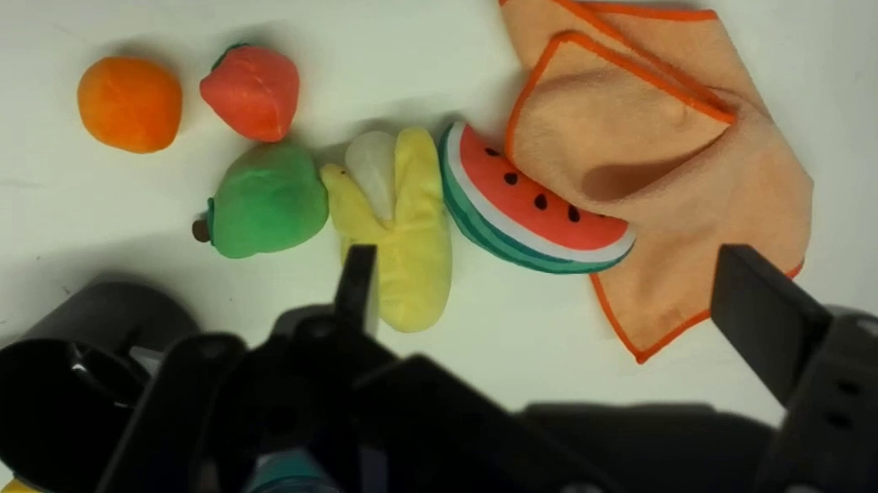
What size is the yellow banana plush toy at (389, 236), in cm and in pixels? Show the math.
True size ~ 12.2 cm
Edges: (374, 132), (404, 331)
Size in the image = sqrt((404 - 374)**2 + (331 - 132)**2) = 201 px
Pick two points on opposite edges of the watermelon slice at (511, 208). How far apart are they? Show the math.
True size ~ 12.1 cm
Edges: (440, 165), (609, 268)
Size in the image = sqrt((609 - 440)**2 + (268 - 165)**2) = 198 px
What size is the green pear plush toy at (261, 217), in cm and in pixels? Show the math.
True size ~ 7.4 cm
Edges: (237, 257), (304, 152)
Size in the image = sqrt((304 - 237)**2 + (257 - 152)**2) = 125 px
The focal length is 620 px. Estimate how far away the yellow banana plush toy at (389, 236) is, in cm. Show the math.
Depth = focal length * true size / size in the image = 620 * 12.2 / 201 = 37.6 cm
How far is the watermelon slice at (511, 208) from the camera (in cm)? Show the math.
Depth = focal length * true size / size in the image = 620 * 12.1 / 198 = 37.9 cm
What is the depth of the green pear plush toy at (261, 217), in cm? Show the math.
Depth = focal length * true size / size in the image = 620 * 7.4 / 125 = 36.7 cm
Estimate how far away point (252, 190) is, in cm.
34.5
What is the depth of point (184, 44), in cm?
37.1
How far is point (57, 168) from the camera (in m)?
0.396
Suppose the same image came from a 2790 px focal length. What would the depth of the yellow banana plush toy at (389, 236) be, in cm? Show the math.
Depth = focal length * true size / size in the image = 2790 * 12.2 / 201 = 169.3 cm
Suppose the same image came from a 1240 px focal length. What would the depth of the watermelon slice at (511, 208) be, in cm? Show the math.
Depth = focal length * true size / size in the image = 1240 * 12.1 / 198 = 75.8 cm
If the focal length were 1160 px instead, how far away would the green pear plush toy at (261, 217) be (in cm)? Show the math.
Depth = focal length * true size / size in the image = 1160 * 7.4 / 125 = 68.7 cm
